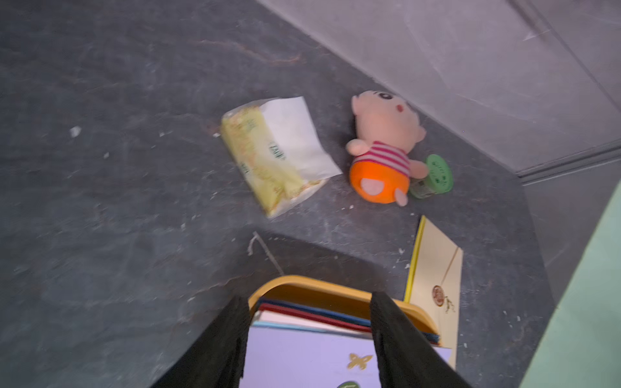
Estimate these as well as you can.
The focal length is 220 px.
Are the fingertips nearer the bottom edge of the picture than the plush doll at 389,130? Yes.
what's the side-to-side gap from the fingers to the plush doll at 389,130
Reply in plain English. The lateral shift required before the jaws line up with the plush doll at 389,130 is 4.6 inches right.
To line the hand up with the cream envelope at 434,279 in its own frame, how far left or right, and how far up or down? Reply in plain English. In the tool frame, pointing the fingers straight at the cream envelope at 434,279 calls for a shift of 8.4 inches right and 8.4 inches down.
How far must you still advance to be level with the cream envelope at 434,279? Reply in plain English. To be level with the cream envelope at 434,279, the gripper must still advance 7.9 inches.
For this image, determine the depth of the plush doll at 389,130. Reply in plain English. Seen from the camera, the plush doll at 389,130 lies at a depth of 12.7 inches.
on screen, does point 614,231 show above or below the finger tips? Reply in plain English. In the image, point 614,231 is above the finger tips.
